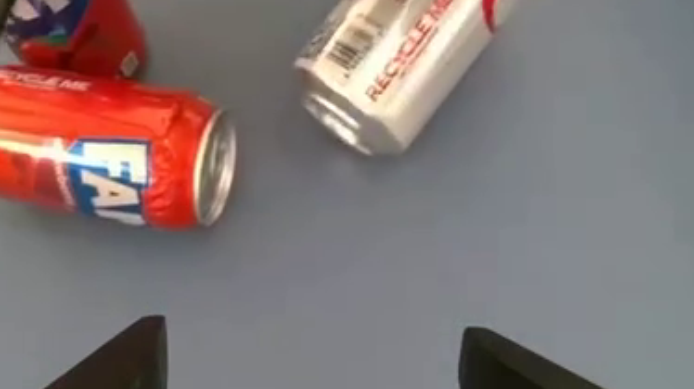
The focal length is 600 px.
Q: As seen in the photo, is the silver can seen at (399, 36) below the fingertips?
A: No.
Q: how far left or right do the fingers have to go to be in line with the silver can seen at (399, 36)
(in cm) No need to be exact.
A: Right: 4 cm.
